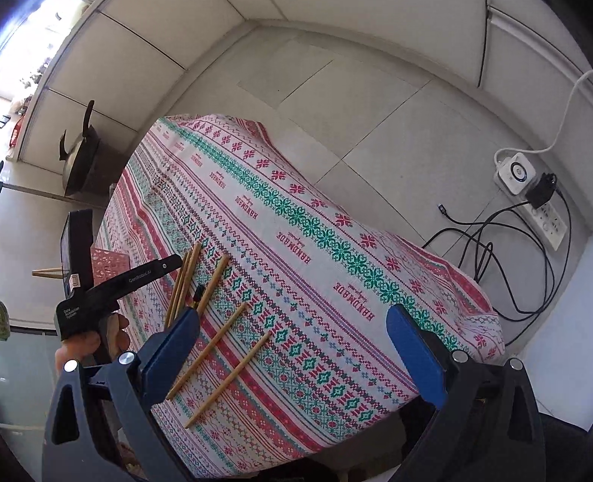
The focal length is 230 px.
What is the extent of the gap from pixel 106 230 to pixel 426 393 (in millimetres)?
658

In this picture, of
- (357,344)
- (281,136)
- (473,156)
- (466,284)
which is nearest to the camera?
(357,344)

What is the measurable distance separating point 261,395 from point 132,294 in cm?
30.4

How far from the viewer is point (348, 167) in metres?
0.489

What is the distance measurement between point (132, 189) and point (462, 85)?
0.793m

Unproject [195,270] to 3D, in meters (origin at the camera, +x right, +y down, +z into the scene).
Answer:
(-0.124, 0.036, 0.266)

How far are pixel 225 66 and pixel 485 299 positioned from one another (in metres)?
1.226

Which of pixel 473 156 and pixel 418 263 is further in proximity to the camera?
pixel 473 156

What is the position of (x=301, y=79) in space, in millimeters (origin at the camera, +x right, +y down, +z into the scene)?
(19, -508, 602)

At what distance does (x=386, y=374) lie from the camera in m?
0.155

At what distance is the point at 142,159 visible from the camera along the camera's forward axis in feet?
1.328

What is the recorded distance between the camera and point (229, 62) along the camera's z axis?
32.49 inches

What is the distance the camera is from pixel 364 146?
0.480 m

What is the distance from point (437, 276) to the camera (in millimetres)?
230

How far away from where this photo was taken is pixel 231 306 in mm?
233

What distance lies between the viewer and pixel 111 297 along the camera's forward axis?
0.506ft

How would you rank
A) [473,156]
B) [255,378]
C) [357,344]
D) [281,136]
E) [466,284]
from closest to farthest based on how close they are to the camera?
[357,344], [255,378], [466,284], [473,156], [281,136]

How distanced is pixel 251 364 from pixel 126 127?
4.162 feet

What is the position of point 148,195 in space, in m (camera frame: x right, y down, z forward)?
(-0.257, -0.081, 0.341)

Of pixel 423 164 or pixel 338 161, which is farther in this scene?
pixel 338 161

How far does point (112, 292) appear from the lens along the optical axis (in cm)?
15.6

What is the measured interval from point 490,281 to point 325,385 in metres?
0.368

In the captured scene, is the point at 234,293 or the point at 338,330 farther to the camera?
the point at 234,293
